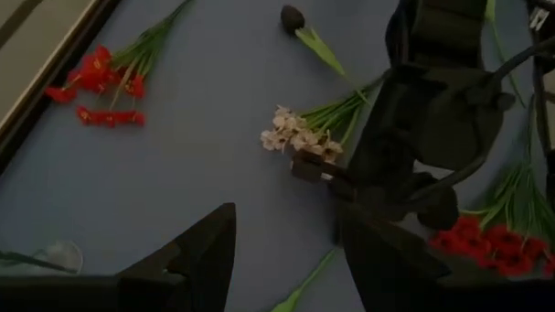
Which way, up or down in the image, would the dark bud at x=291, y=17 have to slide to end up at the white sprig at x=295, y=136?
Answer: Down
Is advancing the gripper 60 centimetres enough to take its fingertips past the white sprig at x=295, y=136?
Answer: Yes
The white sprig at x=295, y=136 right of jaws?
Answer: Yes
